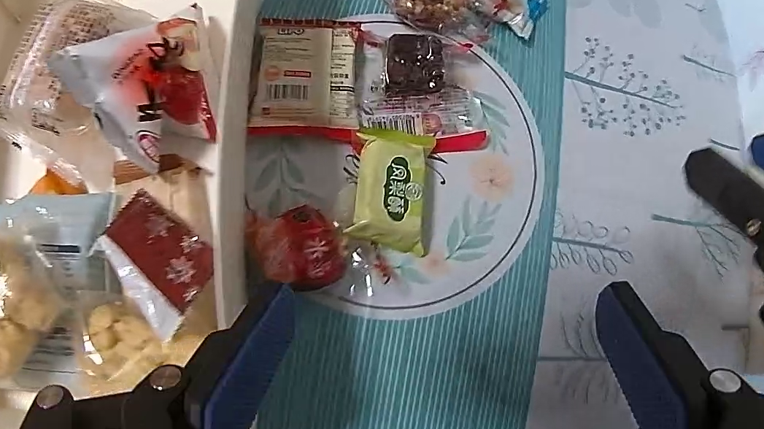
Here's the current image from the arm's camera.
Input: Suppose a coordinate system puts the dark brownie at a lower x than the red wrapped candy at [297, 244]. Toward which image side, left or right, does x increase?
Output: left
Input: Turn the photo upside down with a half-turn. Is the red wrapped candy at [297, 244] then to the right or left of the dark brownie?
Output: right
